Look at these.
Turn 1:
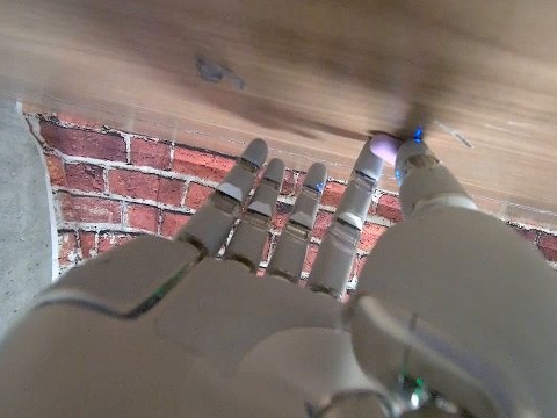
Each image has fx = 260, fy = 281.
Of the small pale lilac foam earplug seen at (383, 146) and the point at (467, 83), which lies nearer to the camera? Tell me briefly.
Should be the point at (467, 83).
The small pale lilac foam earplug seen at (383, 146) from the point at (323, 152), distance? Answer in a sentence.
My estimate is 11.5 centimetres.
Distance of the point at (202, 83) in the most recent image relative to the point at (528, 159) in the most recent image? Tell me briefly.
Roughly 16.1 centimetres in a straight line.
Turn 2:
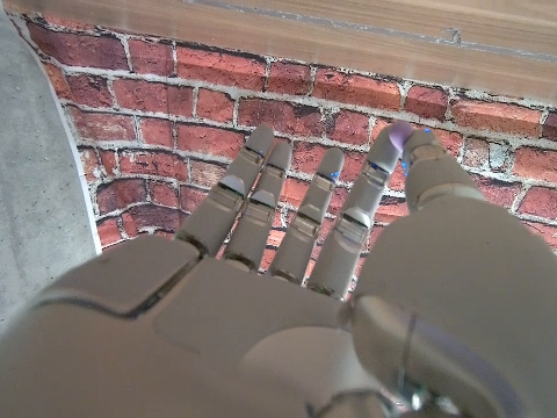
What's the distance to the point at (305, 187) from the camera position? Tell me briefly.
Roughly 55.8 centimetres from the viewpoint.
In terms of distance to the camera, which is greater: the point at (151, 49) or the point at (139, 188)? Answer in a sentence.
My answer is the point at (139, 188).
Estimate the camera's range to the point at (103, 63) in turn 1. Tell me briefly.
13.8 centimetres, roughly.
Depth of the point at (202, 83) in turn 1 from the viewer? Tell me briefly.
13.0 centimetres, roughly.
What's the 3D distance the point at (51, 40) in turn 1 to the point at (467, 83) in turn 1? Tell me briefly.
Straight line: 16.6 centimetres.
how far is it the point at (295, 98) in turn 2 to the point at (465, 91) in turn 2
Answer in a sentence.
They're about 33.9 centimetres apart.
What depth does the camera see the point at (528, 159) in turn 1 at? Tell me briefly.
11.6 centimetres from the camera.
